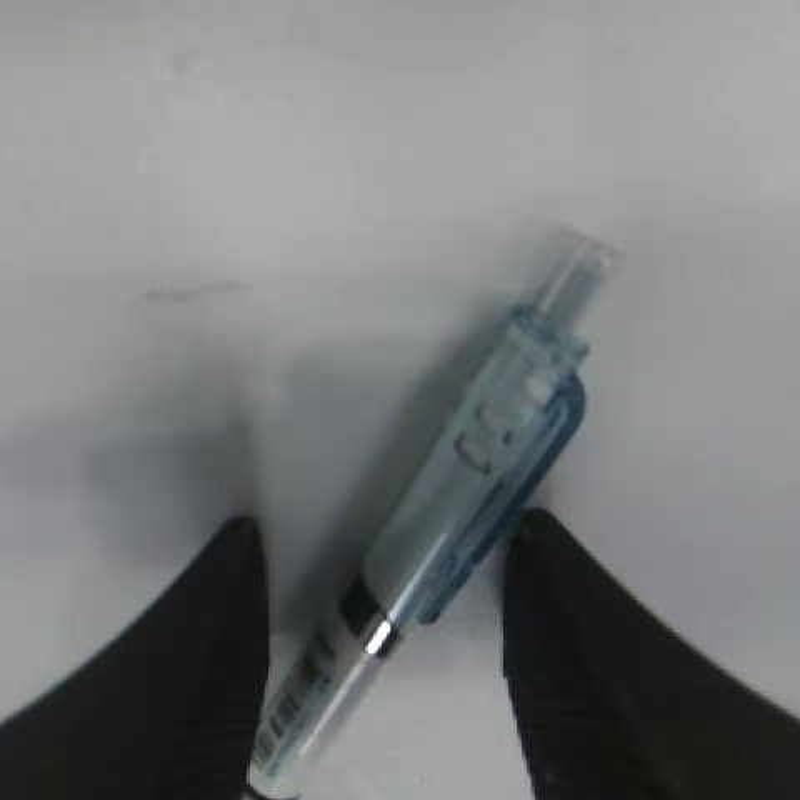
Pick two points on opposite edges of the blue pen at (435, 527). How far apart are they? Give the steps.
Real span ~ 1.4 cm
Edge pixels: (397, 504), (483, 557)
Span in pixels = sqrt((483 - 397)**2 + (557 - 504)**2) = 101 px
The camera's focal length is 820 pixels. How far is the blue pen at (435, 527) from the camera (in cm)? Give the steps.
Depth = focal length * real span / span in pixels = 820 * 1.4 / 101 = 11.4 cm
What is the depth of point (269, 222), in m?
0.100
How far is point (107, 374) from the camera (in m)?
0.109
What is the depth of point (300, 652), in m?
0.126
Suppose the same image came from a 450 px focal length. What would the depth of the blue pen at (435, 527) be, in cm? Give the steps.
Depth = focal length * real span / span in pixels = 450 * 1.4 / 101 = 6.2 cm
